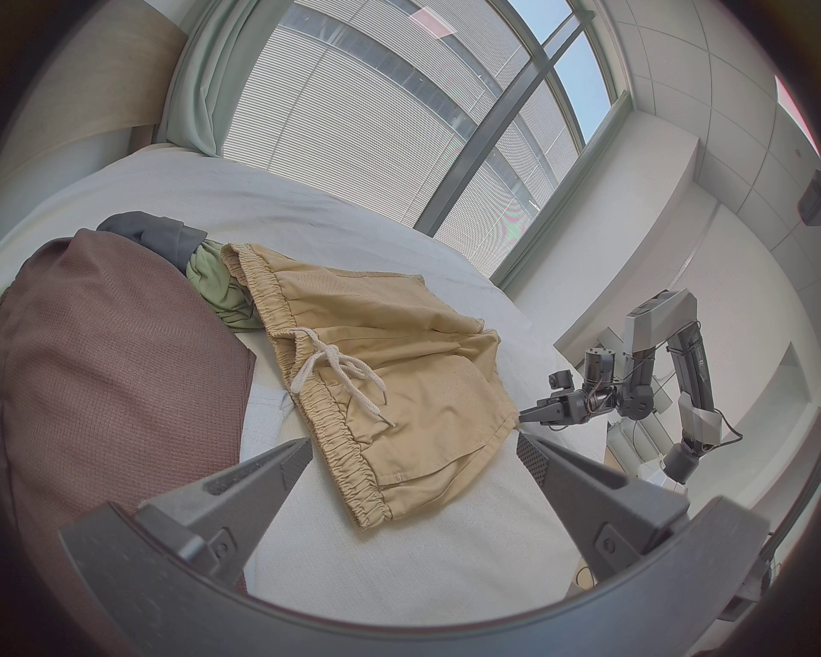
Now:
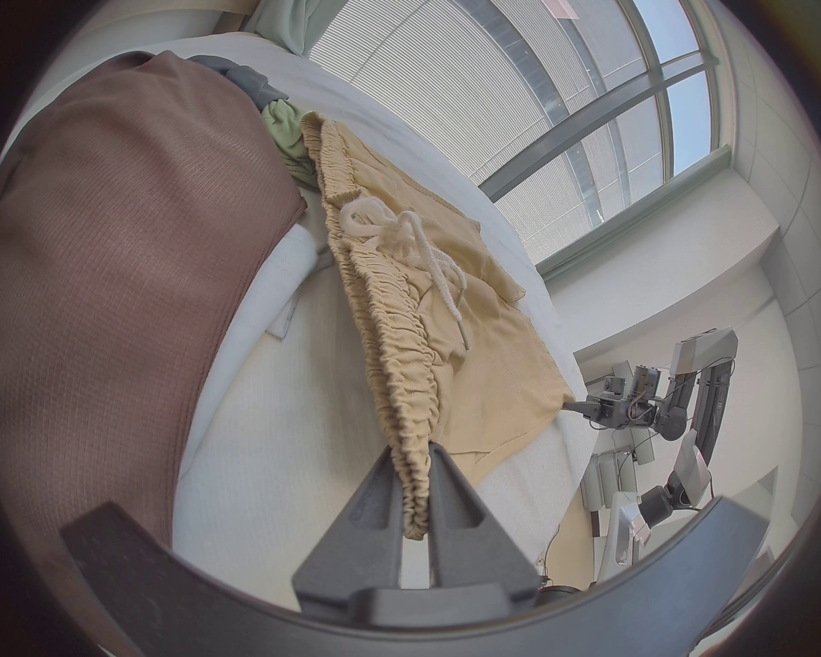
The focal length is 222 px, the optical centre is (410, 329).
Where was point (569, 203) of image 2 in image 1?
[503, 207]
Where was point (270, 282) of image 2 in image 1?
[253, 455]
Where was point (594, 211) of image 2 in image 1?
[528, 203]
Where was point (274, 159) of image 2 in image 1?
[211, 325]
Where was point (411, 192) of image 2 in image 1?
[346, 285]
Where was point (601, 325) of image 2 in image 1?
[572, 305]
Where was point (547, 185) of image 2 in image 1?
[478, 199]
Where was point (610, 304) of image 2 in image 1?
[573, 282]
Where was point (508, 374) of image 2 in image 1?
[487, 422]
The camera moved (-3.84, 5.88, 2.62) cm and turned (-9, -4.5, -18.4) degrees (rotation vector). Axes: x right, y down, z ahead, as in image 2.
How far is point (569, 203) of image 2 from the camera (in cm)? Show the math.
Match in image 1: (503, 207)
Lens distortion: too large to triangulate
Depth by eye ≈ 136.6 cm
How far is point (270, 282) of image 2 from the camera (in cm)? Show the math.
Match in image 1: (253, 455)
Lens distortion: too large to triangulate
Depth by eye ≈ 11.6 cm
